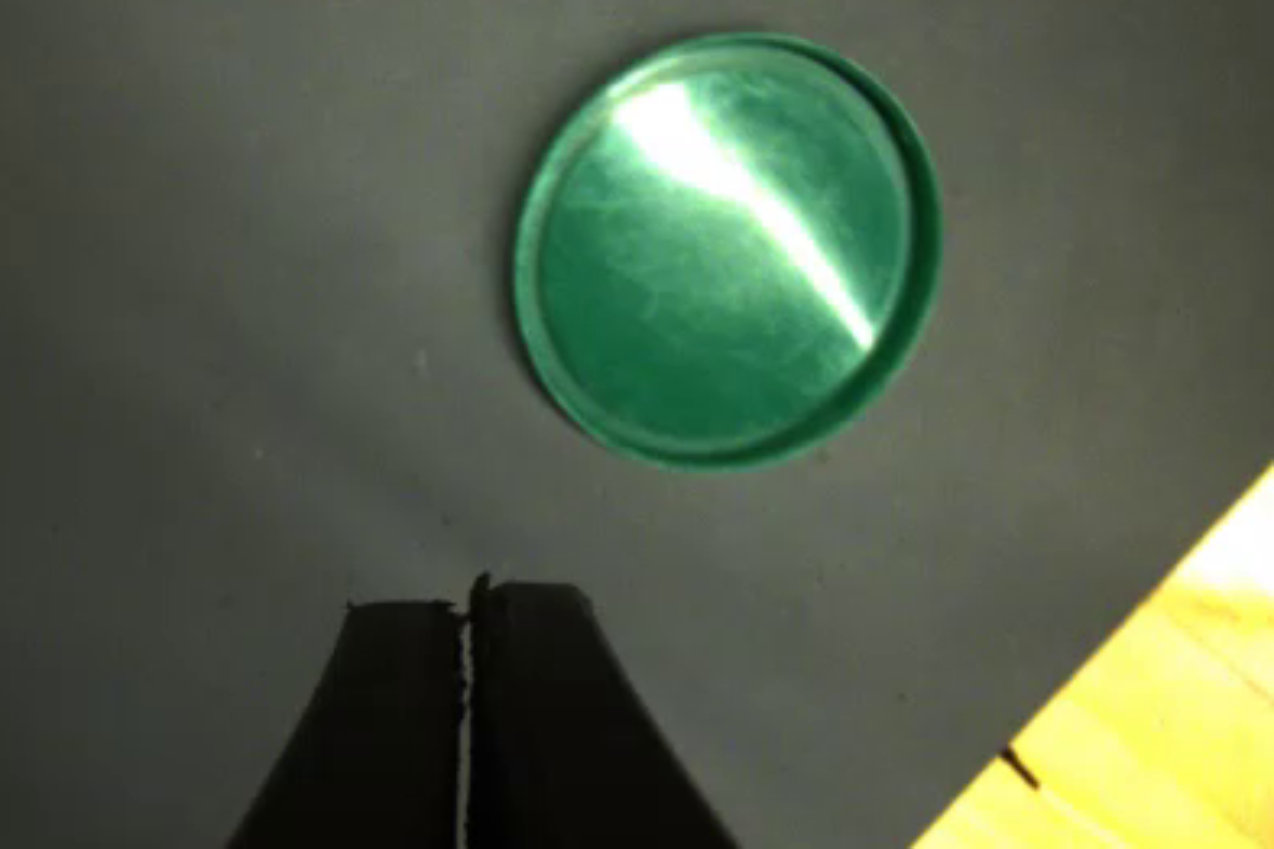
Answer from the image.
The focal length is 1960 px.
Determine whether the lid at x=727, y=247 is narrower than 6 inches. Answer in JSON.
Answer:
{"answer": true}
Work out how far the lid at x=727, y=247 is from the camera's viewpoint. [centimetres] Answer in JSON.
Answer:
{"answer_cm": 33.1}
